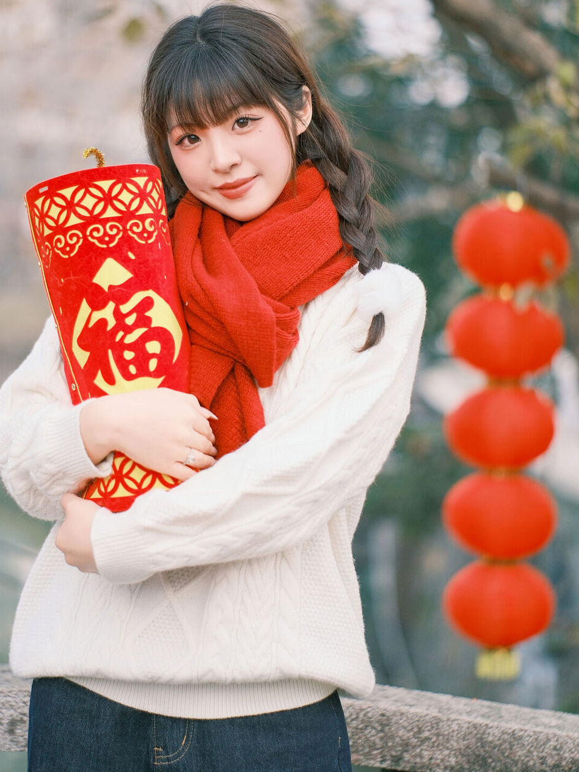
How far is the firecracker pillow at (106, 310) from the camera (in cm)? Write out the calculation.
Edge pixels: (86, 150), (155, 487)
Actual size ≈ 36.1 cm
Apparent size = √((155 − 86)² + (487 − 150)²) = 344 px
Focal length ≈ 2000 px
Depth = focal length × actual size / apparent size = 2000 × 36.1 / 344 = 209.9 cm
